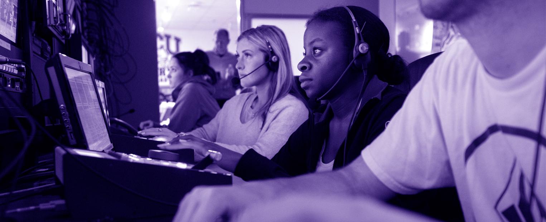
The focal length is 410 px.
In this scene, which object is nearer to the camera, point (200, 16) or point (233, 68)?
point (233, 68)

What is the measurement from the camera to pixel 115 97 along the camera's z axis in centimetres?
375

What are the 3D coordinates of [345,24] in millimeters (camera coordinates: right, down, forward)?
(217, -258, 1234)

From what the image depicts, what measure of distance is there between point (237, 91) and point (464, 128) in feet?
17.5

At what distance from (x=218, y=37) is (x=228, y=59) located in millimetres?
316

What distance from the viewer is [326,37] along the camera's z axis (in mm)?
1236

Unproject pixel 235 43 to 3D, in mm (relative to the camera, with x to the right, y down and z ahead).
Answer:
(-209, -377, 2303)

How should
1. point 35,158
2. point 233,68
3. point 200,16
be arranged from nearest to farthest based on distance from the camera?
point 35,158
point 233,68
point 200,16

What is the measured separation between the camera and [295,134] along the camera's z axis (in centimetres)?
135

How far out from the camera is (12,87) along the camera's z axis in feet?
3.66

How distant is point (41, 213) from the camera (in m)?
0.67

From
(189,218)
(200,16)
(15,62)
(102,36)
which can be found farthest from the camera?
(200,16)

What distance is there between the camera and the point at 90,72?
3.80 feet

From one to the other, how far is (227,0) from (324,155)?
7100 mm

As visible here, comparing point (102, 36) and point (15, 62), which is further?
point (102, 36)

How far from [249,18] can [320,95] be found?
9.91 feet

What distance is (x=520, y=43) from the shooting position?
55cm

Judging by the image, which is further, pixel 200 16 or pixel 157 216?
pixel 200 16

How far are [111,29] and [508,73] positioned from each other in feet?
11.9

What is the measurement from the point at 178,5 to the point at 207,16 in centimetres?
133

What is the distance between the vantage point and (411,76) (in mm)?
1285

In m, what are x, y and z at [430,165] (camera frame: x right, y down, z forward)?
(0.27, 0.09, 0.70)

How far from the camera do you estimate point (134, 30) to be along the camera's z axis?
3.80 metres
